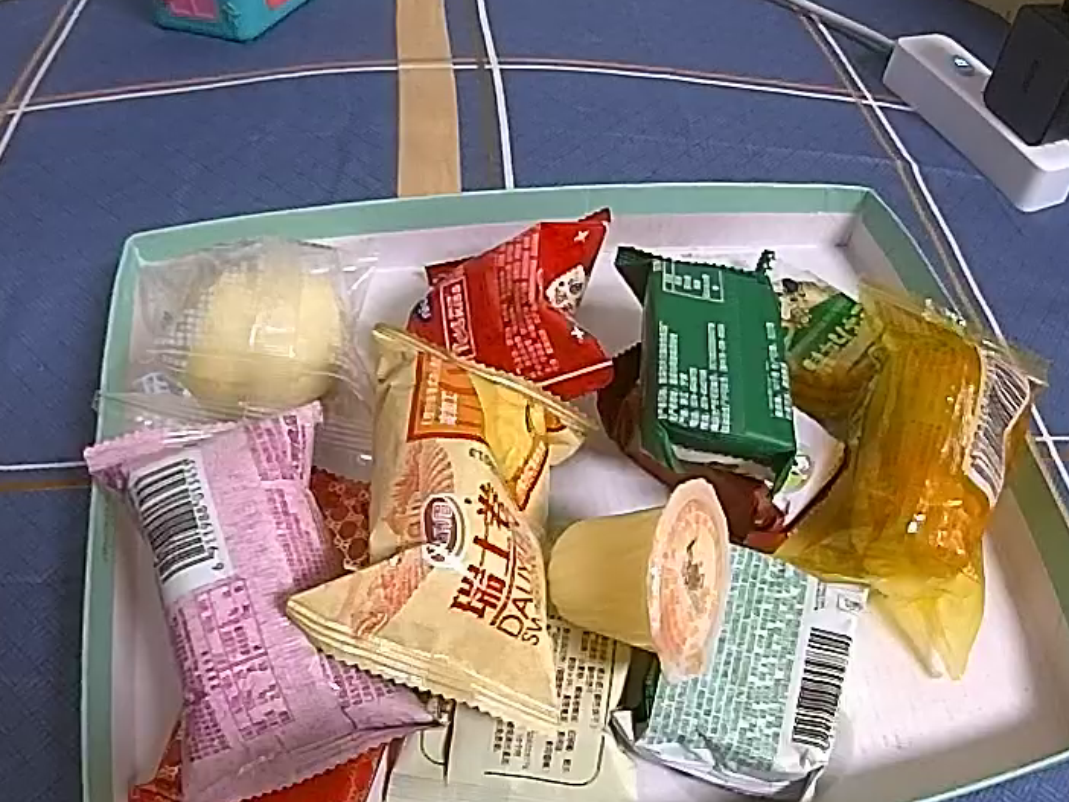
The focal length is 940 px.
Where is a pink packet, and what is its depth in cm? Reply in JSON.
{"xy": [227, 516], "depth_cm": 22.5}
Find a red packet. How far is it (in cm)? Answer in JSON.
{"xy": [506, 303], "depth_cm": 26.8}
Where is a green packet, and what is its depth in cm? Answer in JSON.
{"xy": [760, 722], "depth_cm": 22.1}
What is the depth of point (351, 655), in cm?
21.1
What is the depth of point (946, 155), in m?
0.386
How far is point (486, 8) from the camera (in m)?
0.448
